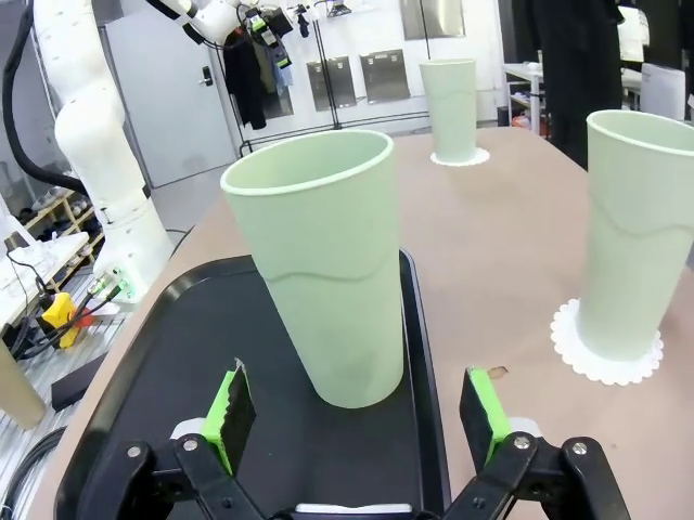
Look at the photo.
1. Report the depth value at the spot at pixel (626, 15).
1.8 m
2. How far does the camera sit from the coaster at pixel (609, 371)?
0.2 m
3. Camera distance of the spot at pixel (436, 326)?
0.3 m
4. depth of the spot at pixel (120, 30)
3.0 m
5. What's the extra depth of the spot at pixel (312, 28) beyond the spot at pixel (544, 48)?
1.6 m
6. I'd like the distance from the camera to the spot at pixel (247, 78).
3.4 m
